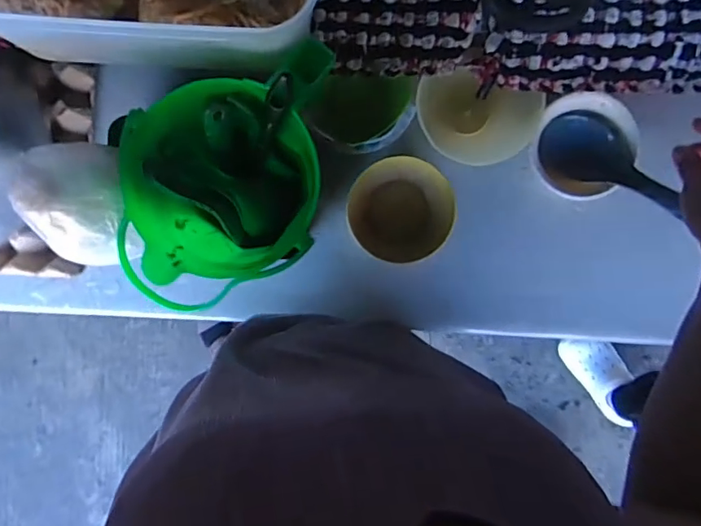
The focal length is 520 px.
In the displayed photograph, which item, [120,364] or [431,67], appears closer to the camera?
[431,67]

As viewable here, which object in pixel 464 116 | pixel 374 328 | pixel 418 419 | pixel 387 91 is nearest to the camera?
pixel 418 419

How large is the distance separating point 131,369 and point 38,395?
27.4 cm

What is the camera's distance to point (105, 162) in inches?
15.87

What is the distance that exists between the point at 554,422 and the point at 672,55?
3.671 feet

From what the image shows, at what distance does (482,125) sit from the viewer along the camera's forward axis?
0.629 meters

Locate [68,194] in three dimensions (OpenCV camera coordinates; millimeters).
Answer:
(-205, -50, 361)

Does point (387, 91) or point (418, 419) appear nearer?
point (418, 419)

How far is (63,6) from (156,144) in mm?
116

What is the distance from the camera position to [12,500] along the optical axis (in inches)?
52.11

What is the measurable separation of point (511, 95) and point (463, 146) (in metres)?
0.079

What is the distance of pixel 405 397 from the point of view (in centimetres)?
29.9

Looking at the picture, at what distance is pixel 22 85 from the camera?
1.715 feet

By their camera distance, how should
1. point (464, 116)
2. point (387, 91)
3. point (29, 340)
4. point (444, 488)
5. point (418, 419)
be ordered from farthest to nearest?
point (29, 340) → point (464, 116) → point (387, 91) → point (418, 419) → point (444, 488)

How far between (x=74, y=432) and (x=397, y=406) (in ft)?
4.414

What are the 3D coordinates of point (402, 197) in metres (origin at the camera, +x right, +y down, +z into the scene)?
(0.060, -0.077, 0.614)

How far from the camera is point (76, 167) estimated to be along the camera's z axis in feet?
1.238

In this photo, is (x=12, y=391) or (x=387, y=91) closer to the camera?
(x=387, y=91)

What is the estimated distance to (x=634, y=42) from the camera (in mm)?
474

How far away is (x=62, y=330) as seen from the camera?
1.311m

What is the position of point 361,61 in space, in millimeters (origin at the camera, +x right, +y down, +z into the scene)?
(9, -180, 464)

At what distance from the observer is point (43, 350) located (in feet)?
4.326

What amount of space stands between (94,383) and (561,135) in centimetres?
125.7
